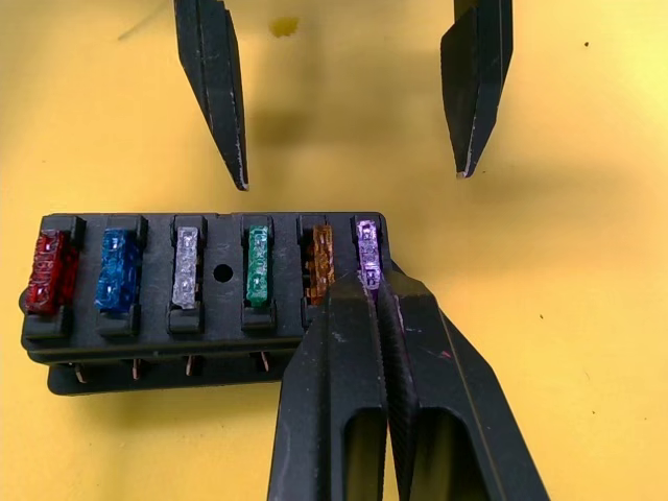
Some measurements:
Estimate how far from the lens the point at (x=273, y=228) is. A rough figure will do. 0.11 m.
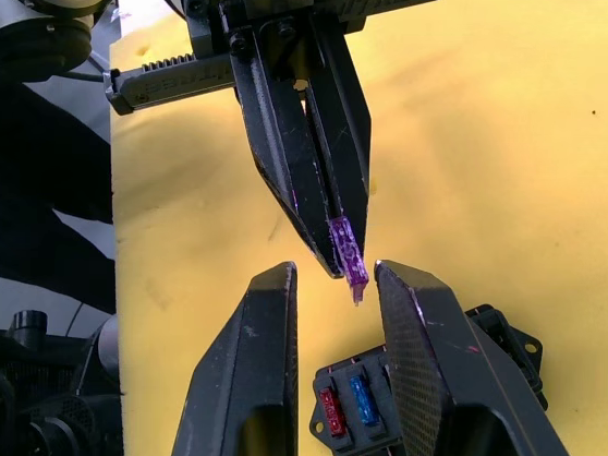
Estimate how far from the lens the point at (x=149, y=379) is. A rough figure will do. 0.25 m.
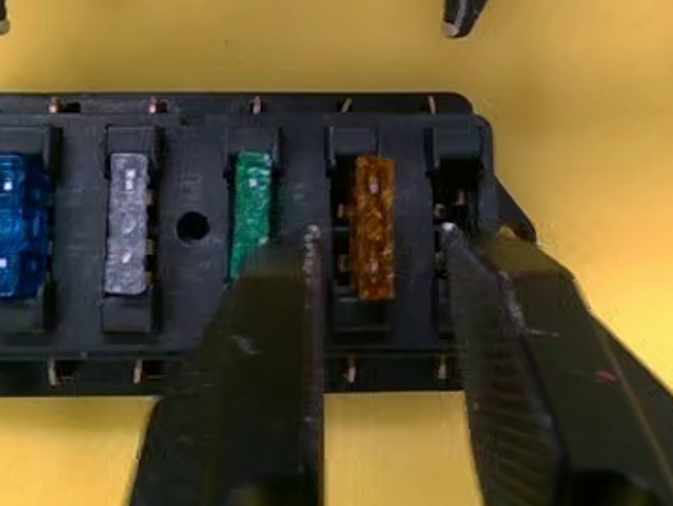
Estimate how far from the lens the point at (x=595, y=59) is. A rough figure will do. 0.14 m.
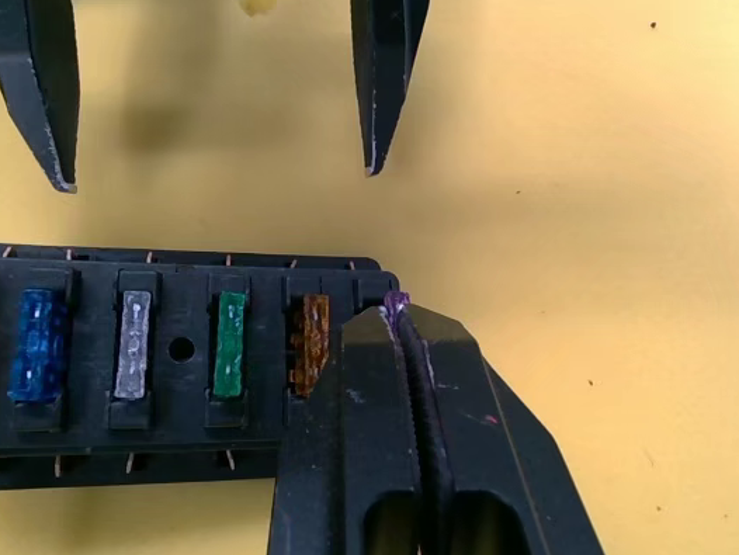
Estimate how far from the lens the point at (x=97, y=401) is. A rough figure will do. 0.10 m.
